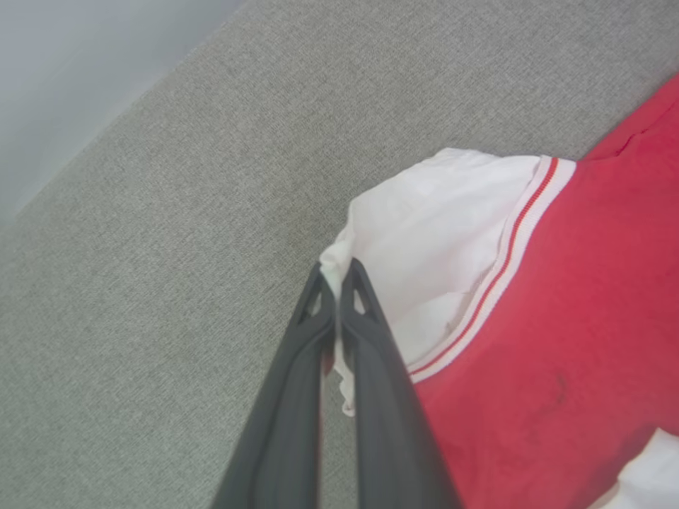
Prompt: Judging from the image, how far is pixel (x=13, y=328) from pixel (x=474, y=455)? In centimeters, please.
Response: That's roughly 27.1cm.

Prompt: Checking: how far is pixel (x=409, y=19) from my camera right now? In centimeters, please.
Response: About 19.9cm.

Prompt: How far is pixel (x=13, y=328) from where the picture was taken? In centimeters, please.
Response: 20.9cm, roughly.

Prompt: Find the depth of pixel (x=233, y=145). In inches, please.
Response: I'd estimate 8.0in.

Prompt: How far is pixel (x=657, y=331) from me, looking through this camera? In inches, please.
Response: About 6.4in.

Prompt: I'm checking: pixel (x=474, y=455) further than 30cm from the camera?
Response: no

